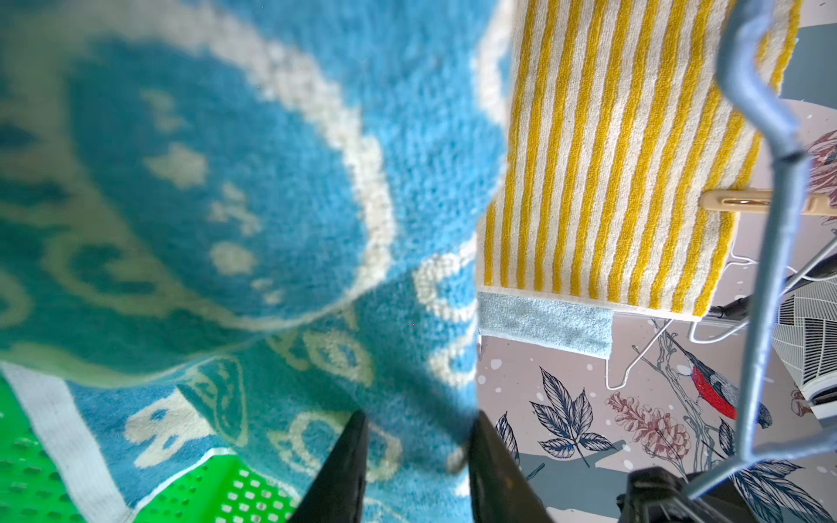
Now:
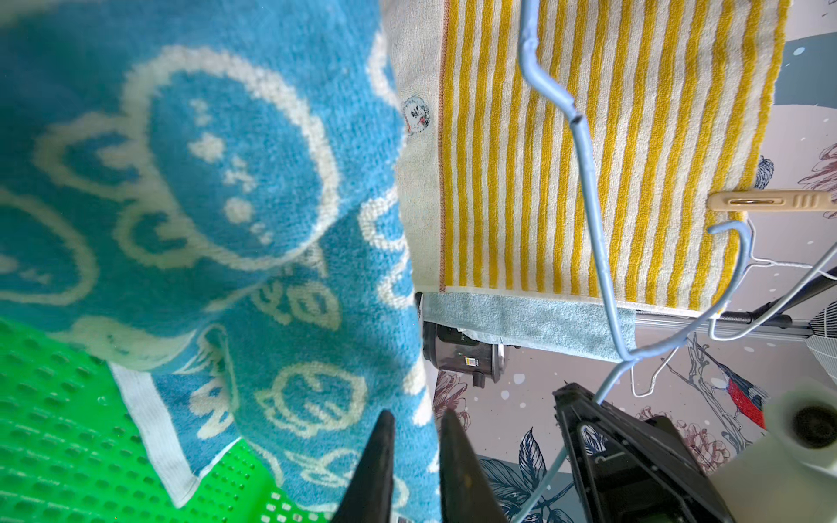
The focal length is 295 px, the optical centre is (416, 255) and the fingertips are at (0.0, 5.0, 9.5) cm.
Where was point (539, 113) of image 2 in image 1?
[528, 92]
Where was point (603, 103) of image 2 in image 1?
[598, 85]
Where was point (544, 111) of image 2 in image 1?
[533, 90]
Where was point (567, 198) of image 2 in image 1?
[554, 189]
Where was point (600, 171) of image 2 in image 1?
[590, 161]
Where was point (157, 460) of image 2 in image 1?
[80, 496]
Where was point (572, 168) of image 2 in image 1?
[560, 156]
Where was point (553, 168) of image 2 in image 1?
[540, 155]
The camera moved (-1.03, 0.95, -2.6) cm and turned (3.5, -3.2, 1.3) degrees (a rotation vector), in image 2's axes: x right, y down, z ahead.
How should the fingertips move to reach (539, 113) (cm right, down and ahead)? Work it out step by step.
Same point in image 1: (528, 92)
Lens distortion: small
Corrected for the turn = (528, 92) rotated by (-3.5, 3.2, -1.3) degrees = (540, 109)
Disparity in y = 109 - 113 = -4 px, too small to triangulate
Depth ~ 25.6 cm
Right of the camera ~ 10.7 cm
Down from the camera ~ -11.6 cm
Offset = (right, down, depth) - fingertips = (10.7, -11.6, 25.6) - (0.0, 5.0, 9.5) = (10.7, -16.6, 16.1) cm
Is that point where the fingertips would close? no
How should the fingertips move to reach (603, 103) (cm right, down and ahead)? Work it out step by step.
Same point in image 1: (598, 85)
Lens distortion: small
Corrected for the turn = (598, 85) rotated by (-3.5, 3.2, -1.3) degrees = (611, 98)
Disparity in x = 611 - 603 = 8 px, too small to triangulate
Depth ~ 23.6 cm
Right of the camera ~ 15.0 cm
Down from the camera ~ -11.4 cm
Offset = (right, down, depth) - fingertips = (15.0, -11.4, 23.6) - (0.0, 5.0, 9.5) = (15.0, -16.4, 14.1) cm
Is that point where the fingertips would close? no
